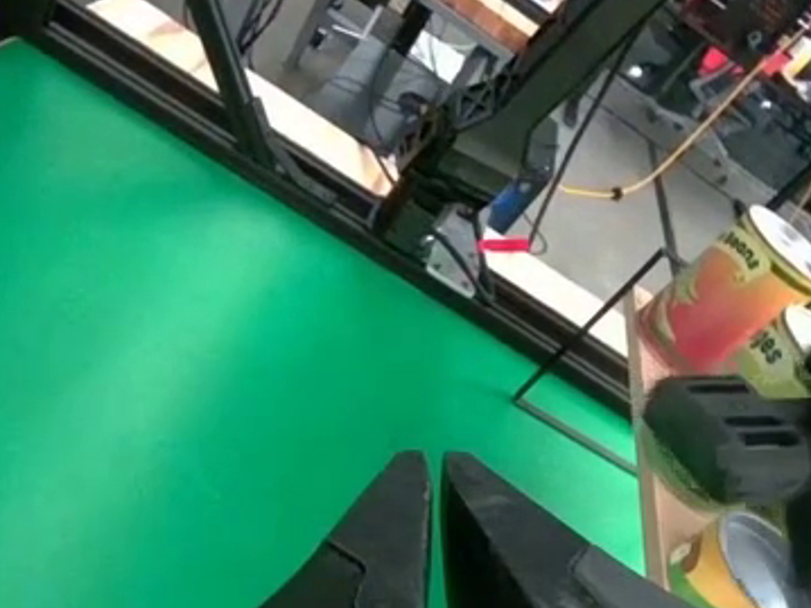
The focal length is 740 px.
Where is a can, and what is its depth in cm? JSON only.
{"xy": [757, 272], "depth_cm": 43.4}
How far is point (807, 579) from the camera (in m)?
0.31
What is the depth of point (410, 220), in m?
0.64
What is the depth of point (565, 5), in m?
0.49
